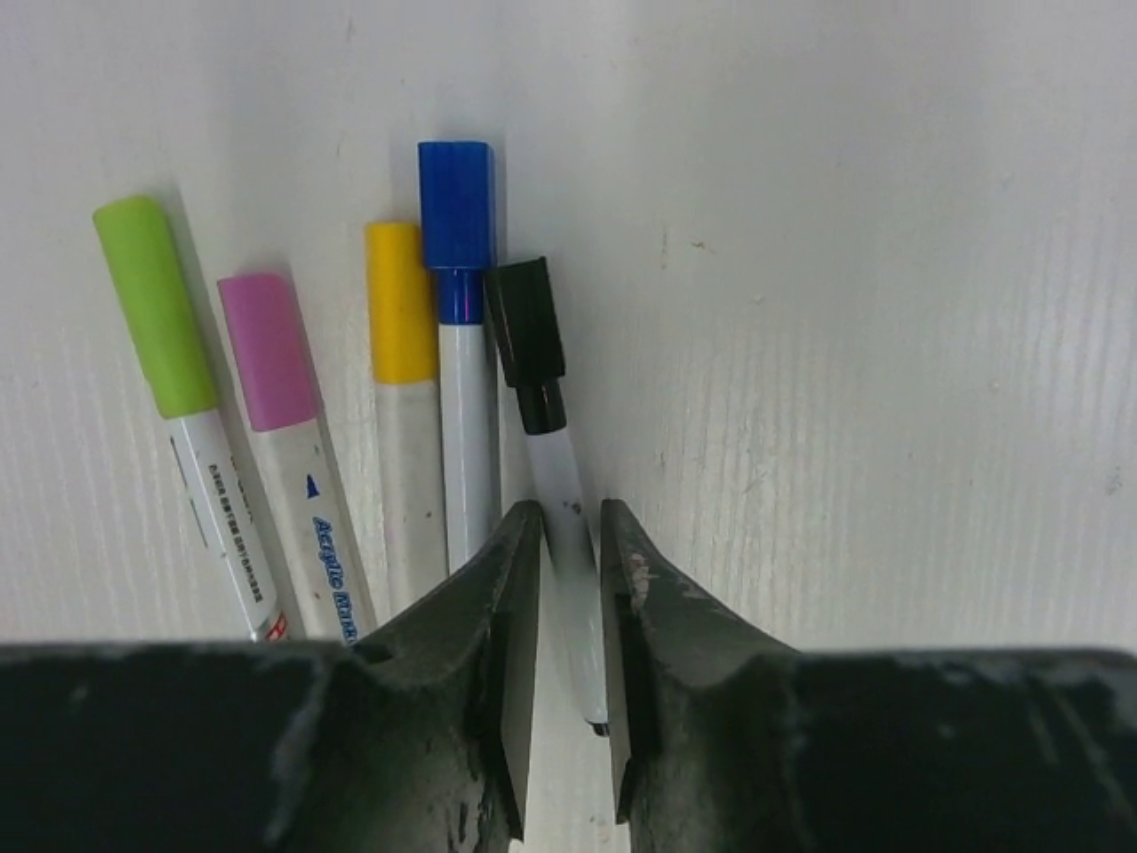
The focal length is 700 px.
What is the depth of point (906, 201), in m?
0.137
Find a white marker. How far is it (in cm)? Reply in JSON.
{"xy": [519, 294], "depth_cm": 13.1}
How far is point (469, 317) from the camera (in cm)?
13.3
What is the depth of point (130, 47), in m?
0.131
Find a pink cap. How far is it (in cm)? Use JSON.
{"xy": [262, 315], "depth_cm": 13.3}
